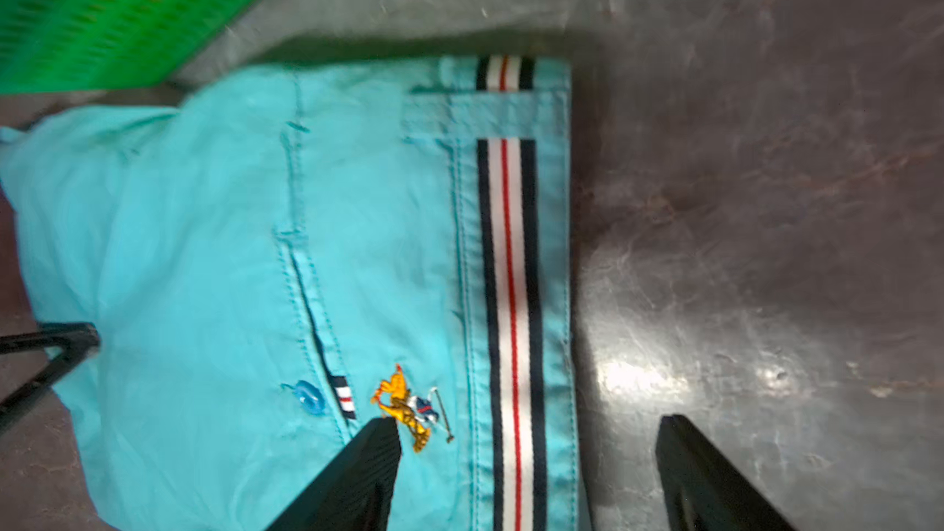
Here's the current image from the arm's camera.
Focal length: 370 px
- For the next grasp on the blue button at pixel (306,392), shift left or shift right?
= left
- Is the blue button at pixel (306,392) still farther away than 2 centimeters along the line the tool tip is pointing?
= Yep.
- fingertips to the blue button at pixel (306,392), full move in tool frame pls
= Left 10.1 centimeters, down 5.0 centimeters and forward 5.8 centimeters.
